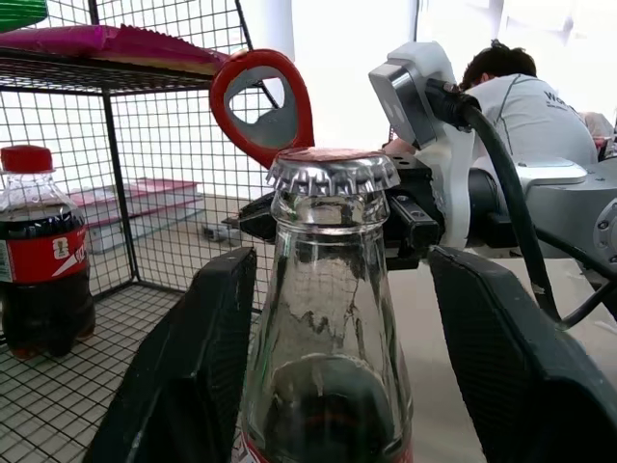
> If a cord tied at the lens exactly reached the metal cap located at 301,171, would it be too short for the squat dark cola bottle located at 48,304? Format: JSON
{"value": "yes"}
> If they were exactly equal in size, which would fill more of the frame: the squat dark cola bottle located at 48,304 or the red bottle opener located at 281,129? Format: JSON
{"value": "the red bottle opener"}
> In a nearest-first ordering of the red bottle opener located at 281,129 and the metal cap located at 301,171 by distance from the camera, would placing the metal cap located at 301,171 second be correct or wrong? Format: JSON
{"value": "wrong"}
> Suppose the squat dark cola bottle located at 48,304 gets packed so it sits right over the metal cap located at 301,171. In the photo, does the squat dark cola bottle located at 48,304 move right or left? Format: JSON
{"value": "right"}
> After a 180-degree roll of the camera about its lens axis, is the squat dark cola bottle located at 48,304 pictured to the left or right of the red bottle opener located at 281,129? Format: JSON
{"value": "right"}
